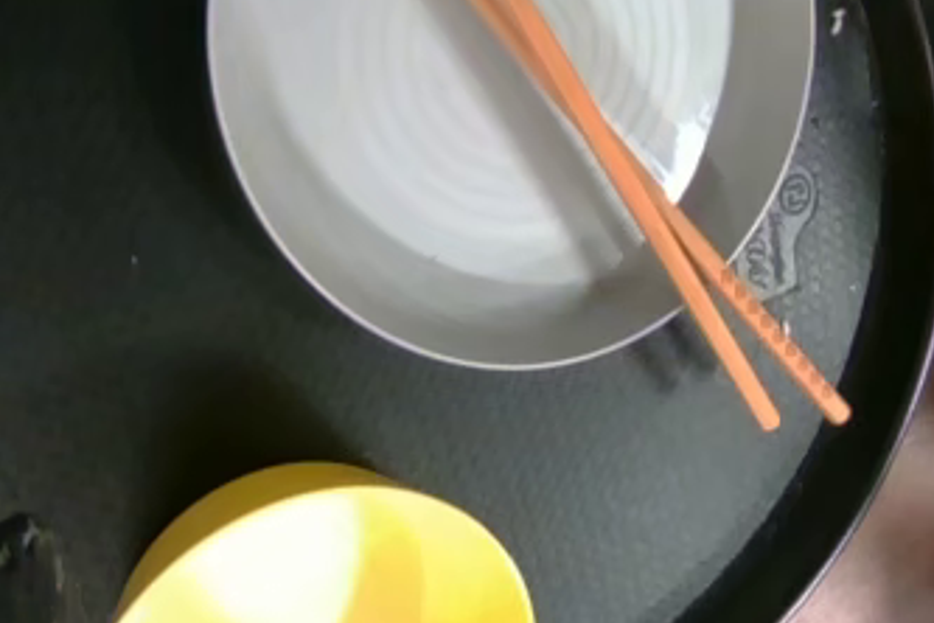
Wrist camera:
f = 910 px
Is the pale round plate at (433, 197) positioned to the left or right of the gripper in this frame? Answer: left
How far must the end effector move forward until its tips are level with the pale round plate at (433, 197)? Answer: 175 millimetres
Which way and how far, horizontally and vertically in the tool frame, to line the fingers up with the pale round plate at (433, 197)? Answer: 23 millimetres to the left, then 35 millimetres down
